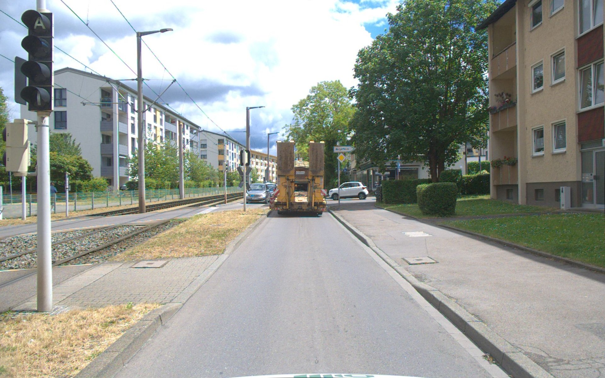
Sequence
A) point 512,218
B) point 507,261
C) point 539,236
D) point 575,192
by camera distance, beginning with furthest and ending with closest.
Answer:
point 575,192 > point 512,218 > point 539,236 > point 507,261

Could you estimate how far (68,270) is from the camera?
891 centimetres

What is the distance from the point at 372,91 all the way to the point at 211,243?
830 inches

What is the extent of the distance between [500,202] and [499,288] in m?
18.8

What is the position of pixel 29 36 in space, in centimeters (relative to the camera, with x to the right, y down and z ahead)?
(-310, -159, 567)

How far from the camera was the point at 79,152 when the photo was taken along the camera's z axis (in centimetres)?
5375

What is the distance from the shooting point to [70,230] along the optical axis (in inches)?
680

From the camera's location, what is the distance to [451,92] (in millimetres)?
35629

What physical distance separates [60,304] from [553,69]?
21.3 meters

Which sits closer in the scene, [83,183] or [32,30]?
[32,30]

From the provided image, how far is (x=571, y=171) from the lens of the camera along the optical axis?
2018cm

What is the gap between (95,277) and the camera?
27.1 ft

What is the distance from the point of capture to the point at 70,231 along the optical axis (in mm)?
17046

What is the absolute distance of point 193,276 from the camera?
8.49 m

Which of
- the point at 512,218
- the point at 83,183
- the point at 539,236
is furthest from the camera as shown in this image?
the point at 83,183

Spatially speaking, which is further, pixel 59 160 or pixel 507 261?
pixel 59 160

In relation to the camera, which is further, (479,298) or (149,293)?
(149,293)

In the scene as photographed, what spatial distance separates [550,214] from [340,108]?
127 ft

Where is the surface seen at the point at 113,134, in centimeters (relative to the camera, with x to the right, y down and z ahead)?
(-2451, -624, 6432)

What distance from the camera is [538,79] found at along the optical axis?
957 inches

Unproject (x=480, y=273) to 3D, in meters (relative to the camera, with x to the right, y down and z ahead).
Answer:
(2.80, 1.36, 8.25)

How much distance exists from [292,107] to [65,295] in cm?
5197

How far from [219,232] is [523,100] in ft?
54.6
